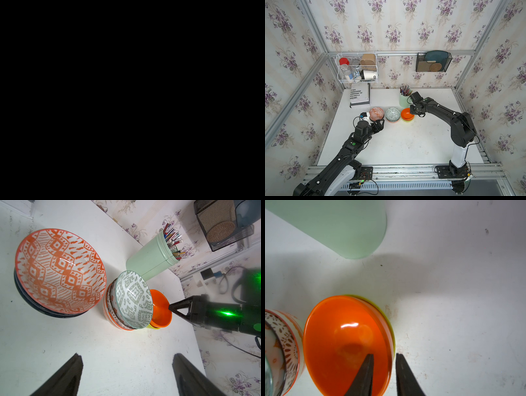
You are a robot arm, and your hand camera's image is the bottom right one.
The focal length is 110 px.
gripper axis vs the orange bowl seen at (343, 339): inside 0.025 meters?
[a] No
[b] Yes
[a] No
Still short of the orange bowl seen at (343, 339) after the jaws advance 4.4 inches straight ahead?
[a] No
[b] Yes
[a] No
